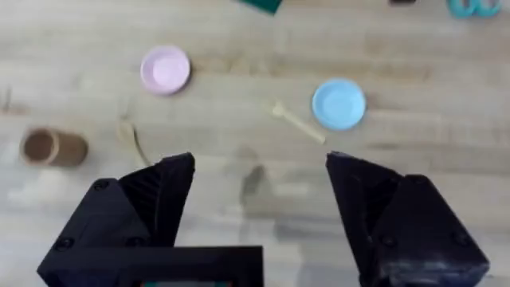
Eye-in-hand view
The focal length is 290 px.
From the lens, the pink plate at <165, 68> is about 47.2 centimeters away.
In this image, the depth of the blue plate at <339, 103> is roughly 45.2 centimeters.
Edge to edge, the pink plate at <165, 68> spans 8.0 centimeters.
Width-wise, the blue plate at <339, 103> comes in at 8.1 centimeters.
